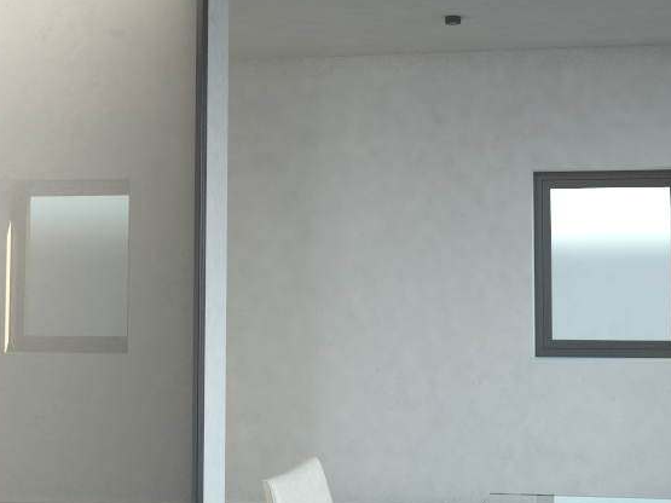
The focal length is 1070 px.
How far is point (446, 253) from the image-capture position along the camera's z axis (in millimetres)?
6255

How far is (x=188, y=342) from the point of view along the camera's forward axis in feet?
14.3

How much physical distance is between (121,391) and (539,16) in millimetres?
2863

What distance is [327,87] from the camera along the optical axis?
6448mm

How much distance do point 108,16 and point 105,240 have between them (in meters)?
0.76

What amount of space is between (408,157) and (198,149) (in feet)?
6.88

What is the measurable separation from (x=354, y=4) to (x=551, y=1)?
0.95 metres

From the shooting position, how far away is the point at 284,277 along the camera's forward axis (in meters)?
6.50

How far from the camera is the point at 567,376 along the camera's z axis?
6074mm

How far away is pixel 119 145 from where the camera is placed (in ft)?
12.3

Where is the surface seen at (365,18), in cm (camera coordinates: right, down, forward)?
(15, -119, 543)

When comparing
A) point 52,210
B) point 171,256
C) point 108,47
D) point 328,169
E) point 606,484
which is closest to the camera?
point 52,210

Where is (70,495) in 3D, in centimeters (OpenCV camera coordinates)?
(-82, 75, 345)

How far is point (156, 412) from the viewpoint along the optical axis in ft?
13.4

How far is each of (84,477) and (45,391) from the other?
39 centimetres

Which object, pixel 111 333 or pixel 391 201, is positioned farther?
pixel 391 201

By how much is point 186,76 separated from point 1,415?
175 cm

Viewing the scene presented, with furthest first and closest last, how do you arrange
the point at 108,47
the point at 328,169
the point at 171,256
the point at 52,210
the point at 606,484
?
the point at 328,169
the point at 606,484
the point at 171,256
the point at 108,47
the point at 52,210

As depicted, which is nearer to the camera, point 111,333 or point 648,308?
point 111,333

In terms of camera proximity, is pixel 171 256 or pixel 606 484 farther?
pixel 606 484

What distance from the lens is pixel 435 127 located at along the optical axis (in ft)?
20.6

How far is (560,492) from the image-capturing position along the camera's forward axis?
19.9 ft

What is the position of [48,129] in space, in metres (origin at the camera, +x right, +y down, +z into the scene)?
(-0.86, -0.37, 3.30)
